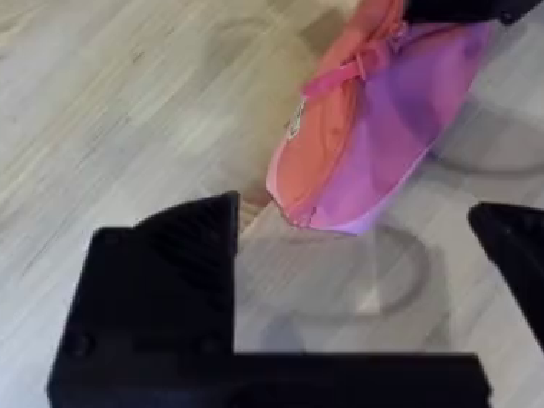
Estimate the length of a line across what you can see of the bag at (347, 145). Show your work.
Actual size ~ 14.8 cm
Edges: (294, 223), (432, 23)
Size in the image = sqrt((432 - 294)**2 + (223 - 23)**2) = 243 px
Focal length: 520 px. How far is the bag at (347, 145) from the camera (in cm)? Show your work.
Distance = focal length * actual size / size in the image = 520 * 14.8 / 243 = 31.7 cm
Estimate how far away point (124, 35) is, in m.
0.40
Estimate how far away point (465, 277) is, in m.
0.35
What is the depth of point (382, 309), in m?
0.35
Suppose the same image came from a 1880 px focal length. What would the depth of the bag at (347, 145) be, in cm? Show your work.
Distance = focal length * actual size / size in the image = 1880 * 14.8 / 243 = 114.5 cm
